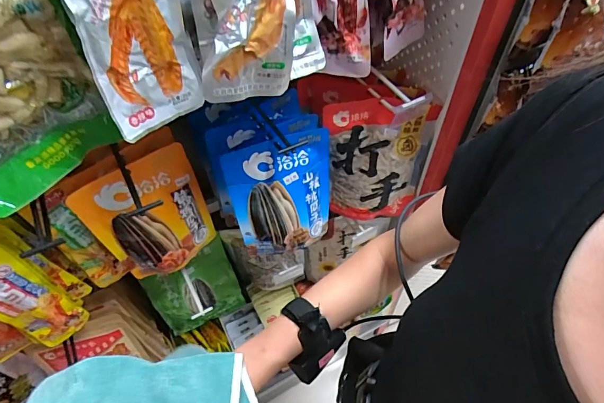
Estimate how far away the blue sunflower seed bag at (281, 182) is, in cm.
57.7
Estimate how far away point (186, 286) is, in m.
0.85
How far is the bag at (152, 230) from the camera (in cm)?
56.1
